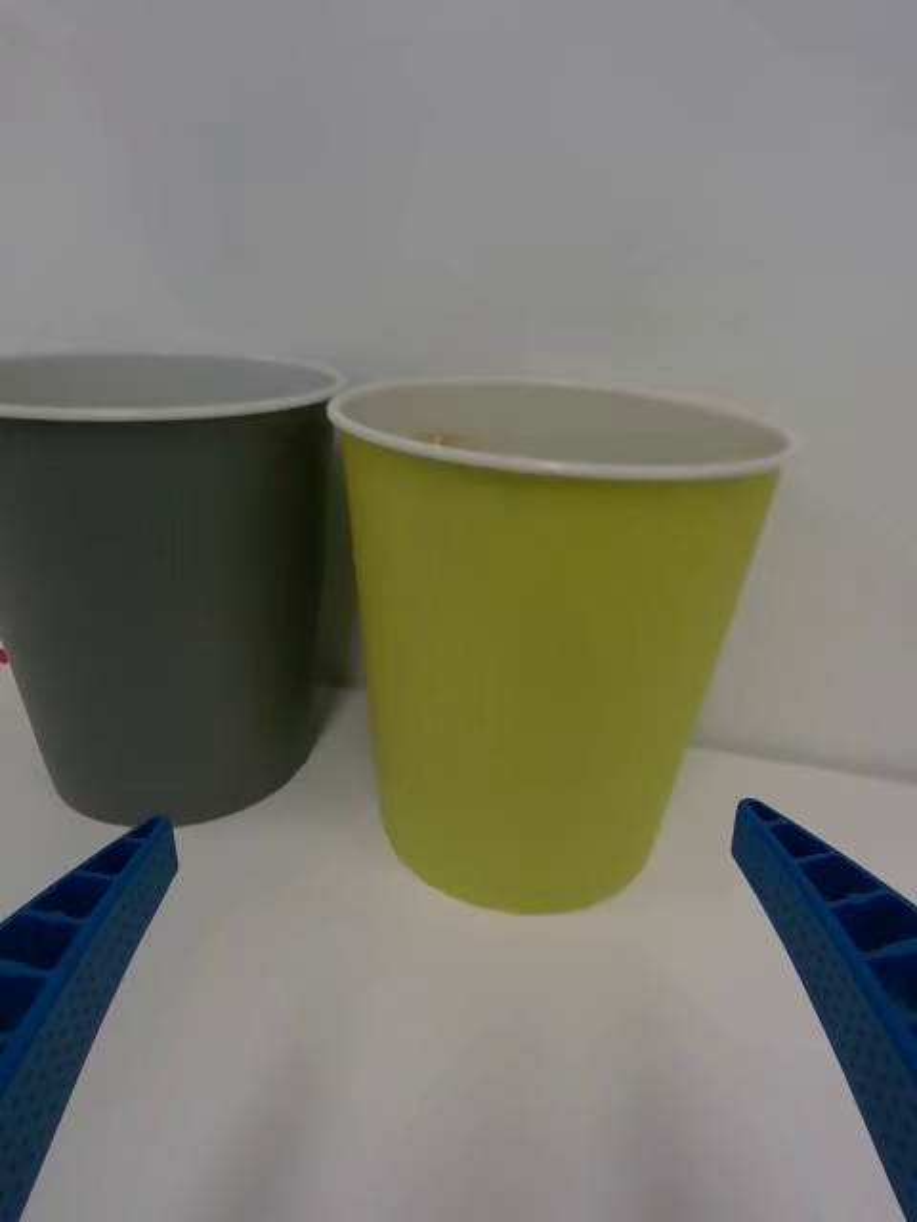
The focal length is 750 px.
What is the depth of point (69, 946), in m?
0.11
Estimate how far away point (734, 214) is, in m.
0.38
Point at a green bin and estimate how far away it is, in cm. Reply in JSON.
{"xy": [547, 667], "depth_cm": 29.7}
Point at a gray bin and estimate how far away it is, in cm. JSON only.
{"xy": [163, 594], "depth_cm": 34.0}
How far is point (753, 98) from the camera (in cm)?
35.8
